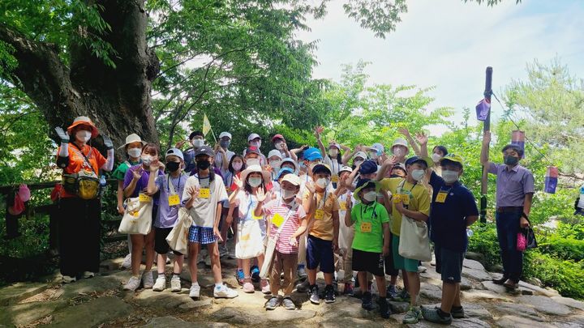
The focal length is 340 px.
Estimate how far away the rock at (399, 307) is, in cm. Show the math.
Endpoints: (388, 301), (408, 305)
Actual span ≈ 25.2 cm
Apparent span = √((408 − 388)² + (305 − 301)²) = 20 px
Distance from the camera = focal length × actual span ÷ apparent span = 340 × 25.2 ÷ 20 = 428.4 cm
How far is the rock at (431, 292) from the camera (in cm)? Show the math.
Endpoints: (420, 289), (441, 294)
Actual span ≈ 30.3 cm
Apparent span = √((441 − 420)² + (294 − 289)²) = 22 px
Distance from the camera = focal length × actual span ÷ apparent span = 340 × 30.3 ÷ 22 = 468.3 cm
